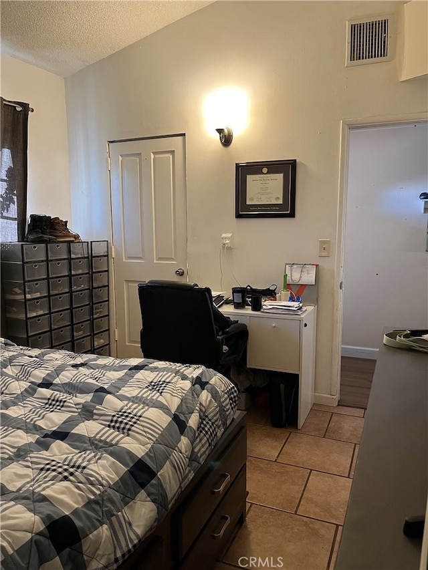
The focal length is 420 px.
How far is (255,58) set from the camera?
305cm

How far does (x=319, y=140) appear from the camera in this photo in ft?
9.71

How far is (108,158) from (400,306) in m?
3.05

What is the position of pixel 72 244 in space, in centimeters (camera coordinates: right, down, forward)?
(-110, -32, 330)

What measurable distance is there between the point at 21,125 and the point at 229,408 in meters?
2.65

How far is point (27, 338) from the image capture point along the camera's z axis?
2.94 metres

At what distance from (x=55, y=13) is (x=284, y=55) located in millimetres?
1569

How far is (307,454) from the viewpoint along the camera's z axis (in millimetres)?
2514

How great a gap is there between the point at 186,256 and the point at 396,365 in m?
2.24

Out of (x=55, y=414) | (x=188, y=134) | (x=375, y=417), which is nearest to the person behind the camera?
(x=375, y=417)

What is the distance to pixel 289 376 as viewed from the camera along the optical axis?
291cm

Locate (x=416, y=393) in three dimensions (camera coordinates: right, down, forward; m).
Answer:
(0.60, 0.32, 1.24)

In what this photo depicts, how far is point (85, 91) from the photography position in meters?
3.58

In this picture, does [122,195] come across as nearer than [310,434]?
No

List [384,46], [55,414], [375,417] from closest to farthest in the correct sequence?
1. [375,417]
2. [55,414]
3. [384,46]

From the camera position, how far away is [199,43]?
318 cm

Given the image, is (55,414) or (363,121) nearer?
(55,414)

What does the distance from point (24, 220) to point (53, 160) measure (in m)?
0.67

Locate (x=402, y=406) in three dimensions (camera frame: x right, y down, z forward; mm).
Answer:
(514, 332, 1153)

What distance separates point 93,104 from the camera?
358 centimetres

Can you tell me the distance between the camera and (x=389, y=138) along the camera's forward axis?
394cm

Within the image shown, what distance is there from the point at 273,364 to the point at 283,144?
1.57m

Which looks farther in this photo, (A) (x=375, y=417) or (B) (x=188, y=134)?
(B) (x=188, y=134)
